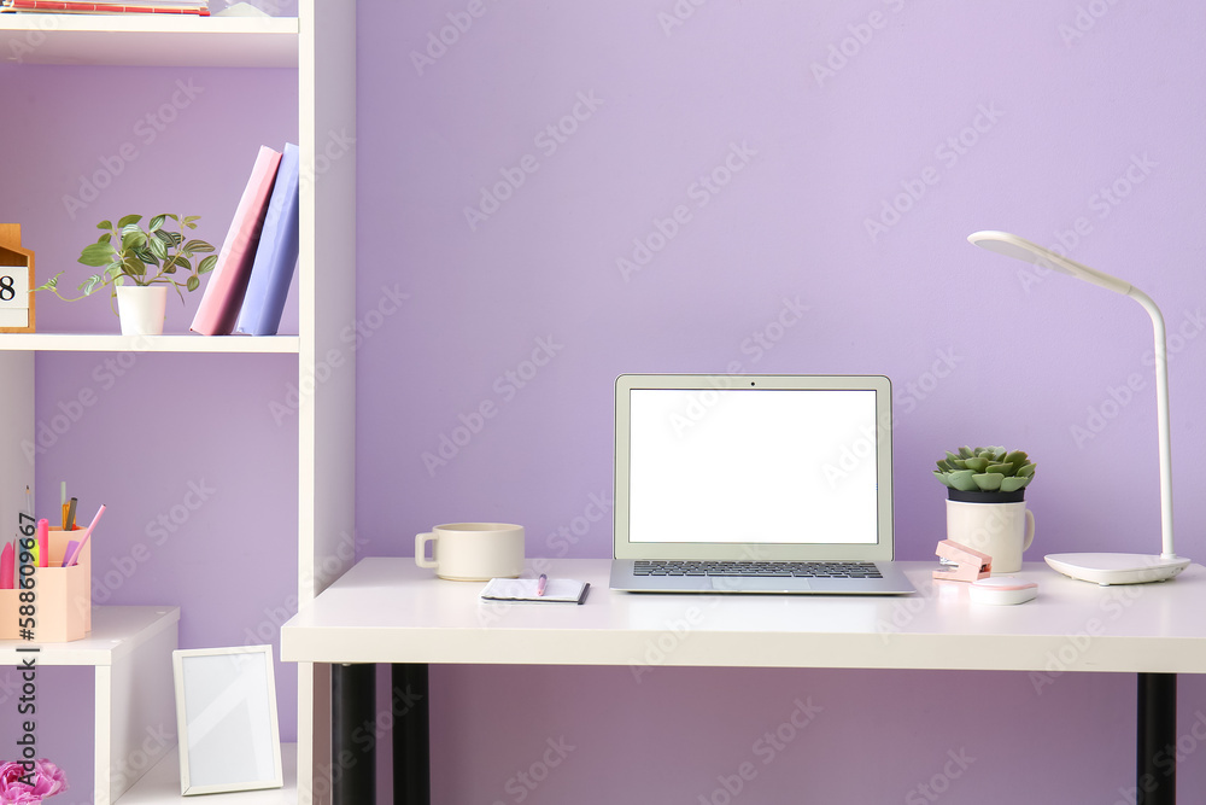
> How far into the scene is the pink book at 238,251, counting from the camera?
1.69 m
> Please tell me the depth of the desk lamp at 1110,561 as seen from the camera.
1.76 m
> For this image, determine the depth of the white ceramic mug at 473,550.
1.74 m
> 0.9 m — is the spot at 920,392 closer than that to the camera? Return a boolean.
False
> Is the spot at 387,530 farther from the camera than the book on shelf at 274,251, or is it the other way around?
The spot at 387,530
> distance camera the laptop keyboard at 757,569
1.73 m
